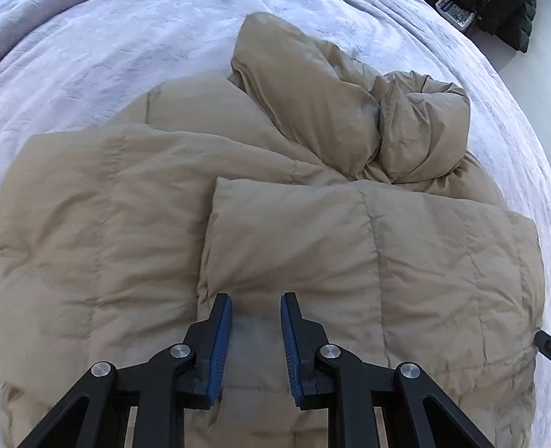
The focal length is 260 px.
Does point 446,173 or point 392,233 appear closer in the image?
point 392,233

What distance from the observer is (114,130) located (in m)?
0.124

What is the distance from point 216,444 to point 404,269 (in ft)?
0.466

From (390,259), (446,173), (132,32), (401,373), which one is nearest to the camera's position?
(401,373)

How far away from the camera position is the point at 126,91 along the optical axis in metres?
0.197

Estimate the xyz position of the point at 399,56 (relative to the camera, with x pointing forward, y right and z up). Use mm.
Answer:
(351, 219, 290)

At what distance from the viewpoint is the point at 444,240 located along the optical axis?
0.160m

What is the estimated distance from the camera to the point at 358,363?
7.0 centimetres

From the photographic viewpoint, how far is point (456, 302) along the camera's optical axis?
0.142m

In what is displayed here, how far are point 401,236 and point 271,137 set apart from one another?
100 mm

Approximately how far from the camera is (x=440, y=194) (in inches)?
7.98

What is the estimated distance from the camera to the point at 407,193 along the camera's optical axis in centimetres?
17.1

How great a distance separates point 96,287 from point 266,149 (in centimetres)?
12.3

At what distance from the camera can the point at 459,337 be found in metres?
0.131

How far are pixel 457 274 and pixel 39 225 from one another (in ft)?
0.889

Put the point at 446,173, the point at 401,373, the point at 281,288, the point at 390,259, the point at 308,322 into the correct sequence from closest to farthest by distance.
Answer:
the point at 401,373, the point at 308,322, the point at 281,288, the point at 390,259, the point at 446,173

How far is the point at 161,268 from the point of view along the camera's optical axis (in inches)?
4.56

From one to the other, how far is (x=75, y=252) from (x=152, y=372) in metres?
0.091

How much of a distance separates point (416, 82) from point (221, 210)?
25.5 cm

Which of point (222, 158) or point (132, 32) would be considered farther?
point (132, 32)

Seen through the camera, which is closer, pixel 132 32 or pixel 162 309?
pixel 162 309

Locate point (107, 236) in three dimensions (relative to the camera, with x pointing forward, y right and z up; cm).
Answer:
(11.4, -8.4, -0.6)

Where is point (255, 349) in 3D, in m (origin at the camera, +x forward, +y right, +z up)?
(0.110, -0.009, -0.057)
